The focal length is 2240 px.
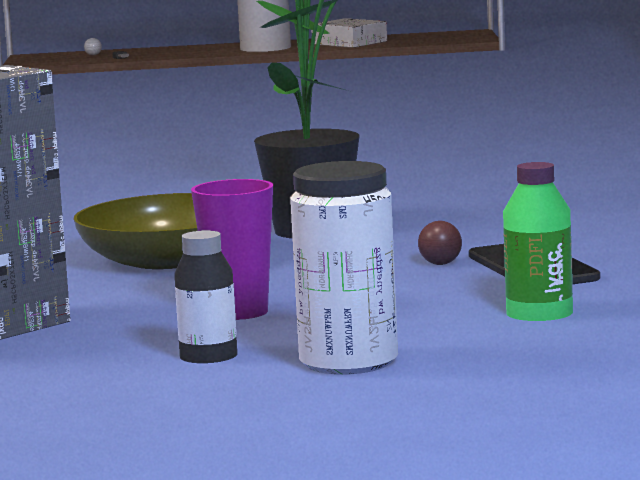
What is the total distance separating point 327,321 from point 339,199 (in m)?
0.09

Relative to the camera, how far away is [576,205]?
224.6cm

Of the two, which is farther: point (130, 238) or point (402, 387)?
point (130, 238)

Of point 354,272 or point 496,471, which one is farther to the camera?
point 354,272

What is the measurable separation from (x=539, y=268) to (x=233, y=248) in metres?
0.25

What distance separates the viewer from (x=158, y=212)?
216.8 cm

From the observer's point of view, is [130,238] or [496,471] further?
[130,238]

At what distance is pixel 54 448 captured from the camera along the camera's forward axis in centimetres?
154.9

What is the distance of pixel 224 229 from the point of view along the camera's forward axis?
1.84m

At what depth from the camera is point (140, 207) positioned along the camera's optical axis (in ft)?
7.10

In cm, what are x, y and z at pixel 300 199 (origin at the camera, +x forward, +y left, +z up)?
(167.6, 1.5, 3.0)

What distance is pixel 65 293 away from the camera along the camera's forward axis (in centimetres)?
188.3

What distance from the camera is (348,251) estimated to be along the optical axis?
5.464ft

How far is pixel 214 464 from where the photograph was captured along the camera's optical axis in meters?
1.50

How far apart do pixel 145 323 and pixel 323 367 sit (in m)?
0.24

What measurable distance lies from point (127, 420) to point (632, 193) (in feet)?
2.76

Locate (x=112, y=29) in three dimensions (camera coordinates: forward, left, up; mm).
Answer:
(3848, 356, 361)
